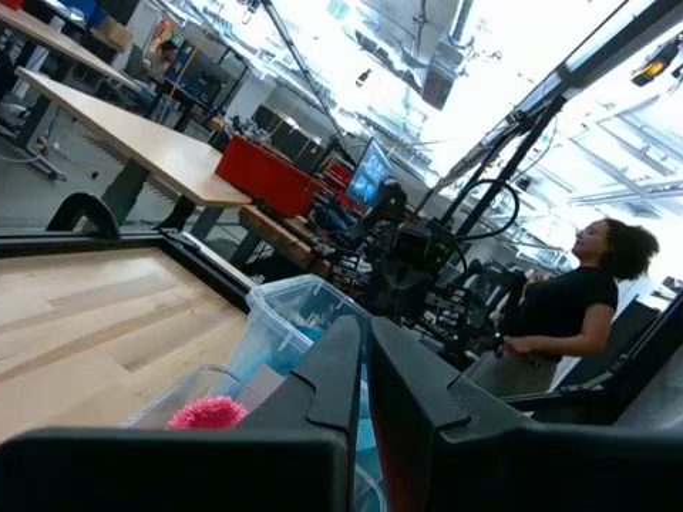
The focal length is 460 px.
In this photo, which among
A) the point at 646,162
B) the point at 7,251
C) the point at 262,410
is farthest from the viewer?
the point at 646,162

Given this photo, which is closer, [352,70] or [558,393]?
[558,393]

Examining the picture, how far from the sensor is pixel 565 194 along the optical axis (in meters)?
4.956

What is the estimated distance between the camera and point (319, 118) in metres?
5.295

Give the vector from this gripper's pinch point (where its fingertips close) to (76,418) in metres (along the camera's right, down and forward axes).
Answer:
(-0.211, 0.106, 0.234)

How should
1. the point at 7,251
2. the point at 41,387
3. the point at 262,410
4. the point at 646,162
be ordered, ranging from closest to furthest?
the point at 262,410, the point at 41,387, the point at 7,251, the point at 646,162

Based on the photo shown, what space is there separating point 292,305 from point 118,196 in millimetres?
1459

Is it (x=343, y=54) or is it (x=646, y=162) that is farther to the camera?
(x=343, y=54)

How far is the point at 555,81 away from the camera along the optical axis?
9.172ft

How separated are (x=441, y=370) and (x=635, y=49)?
2714 millimetres

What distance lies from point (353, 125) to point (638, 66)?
278.9 cm

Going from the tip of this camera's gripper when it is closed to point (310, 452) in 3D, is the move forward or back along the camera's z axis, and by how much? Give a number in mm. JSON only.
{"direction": "back", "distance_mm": 75}

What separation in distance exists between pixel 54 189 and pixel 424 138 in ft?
12.098

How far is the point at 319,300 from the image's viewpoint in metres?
0.579

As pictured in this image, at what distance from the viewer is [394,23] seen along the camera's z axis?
4.929 m

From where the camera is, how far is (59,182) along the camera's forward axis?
319.9 cm

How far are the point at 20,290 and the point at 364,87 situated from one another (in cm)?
516.0

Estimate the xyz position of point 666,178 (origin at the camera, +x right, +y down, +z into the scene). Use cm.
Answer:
(293.1, -70.0, 423.9)

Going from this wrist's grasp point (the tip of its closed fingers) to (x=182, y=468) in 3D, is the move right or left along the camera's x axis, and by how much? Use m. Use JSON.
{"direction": "left", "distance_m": 0.018}

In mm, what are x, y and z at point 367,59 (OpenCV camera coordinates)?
(287, -2193, 5145)

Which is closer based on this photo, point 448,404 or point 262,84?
point 448,404

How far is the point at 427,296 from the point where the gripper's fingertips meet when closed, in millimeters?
549

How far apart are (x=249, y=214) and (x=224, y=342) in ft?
4.085

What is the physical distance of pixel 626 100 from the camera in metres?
3.692

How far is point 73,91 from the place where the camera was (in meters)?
1.636

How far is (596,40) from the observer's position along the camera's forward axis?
93.32 inches

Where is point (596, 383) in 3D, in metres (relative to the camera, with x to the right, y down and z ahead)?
(0.392, 0.196, 0.717)
